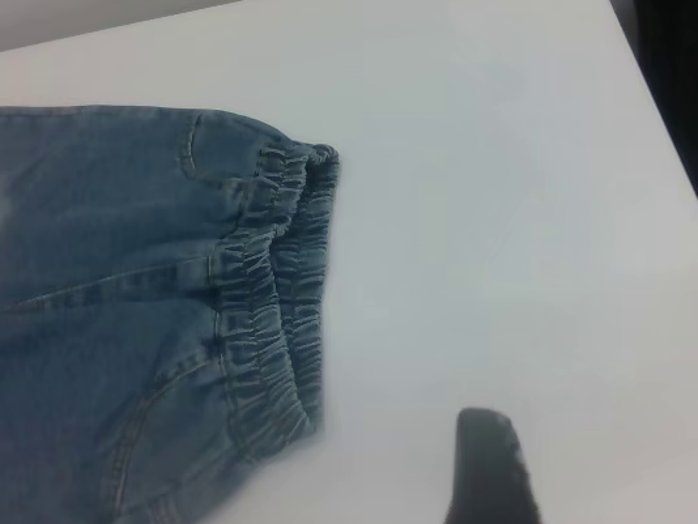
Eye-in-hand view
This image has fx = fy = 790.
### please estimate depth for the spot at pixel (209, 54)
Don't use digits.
Sixty-seven centimetres.

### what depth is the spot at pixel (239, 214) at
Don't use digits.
Fifty-six centimetres.

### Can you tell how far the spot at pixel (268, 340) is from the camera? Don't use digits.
Fifty centimetres.

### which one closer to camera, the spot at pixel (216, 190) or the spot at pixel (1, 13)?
The spot at pixel (216, 190).

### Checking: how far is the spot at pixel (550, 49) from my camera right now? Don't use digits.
Sixty centimetres.

